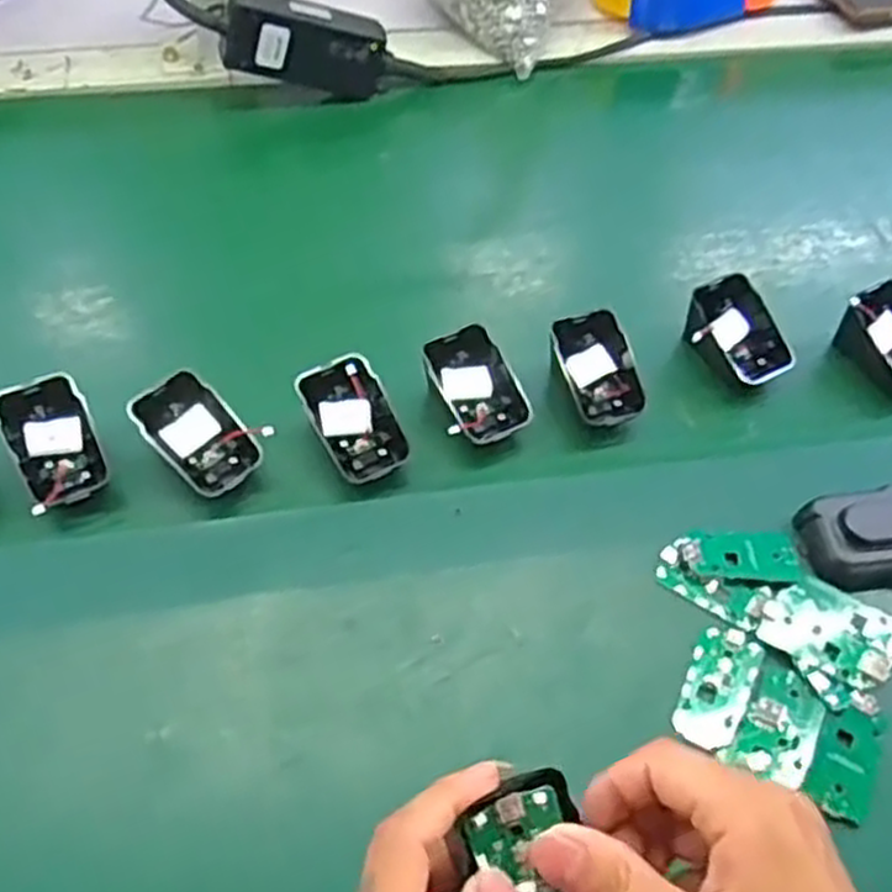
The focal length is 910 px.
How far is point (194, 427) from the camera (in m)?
0.493
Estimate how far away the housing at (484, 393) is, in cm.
53.5
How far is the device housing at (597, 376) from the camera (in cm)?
54.1
